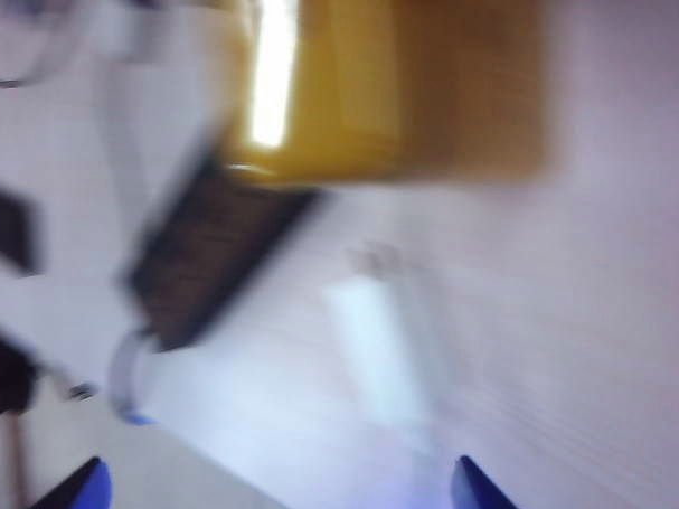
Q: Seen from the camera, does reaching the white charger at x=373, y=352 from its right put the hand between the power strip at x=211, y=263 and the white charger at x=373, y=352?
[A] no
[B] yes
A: A
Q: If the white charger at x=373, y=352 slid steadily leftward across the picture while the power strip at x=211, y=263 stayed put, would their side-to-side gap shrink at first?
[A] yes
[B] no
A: A
